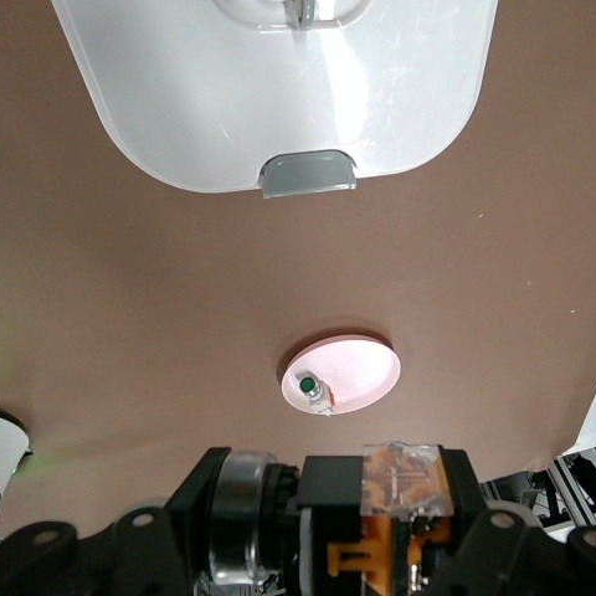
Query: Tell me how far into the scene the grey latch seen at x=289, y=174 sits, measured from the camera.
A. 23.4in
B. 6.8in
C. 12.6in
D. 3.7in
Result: C.
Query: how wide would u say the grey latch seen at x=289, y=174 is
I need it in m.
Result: 0.026m
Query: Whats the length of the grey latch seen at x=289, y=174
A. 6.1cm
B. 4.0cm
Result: A.
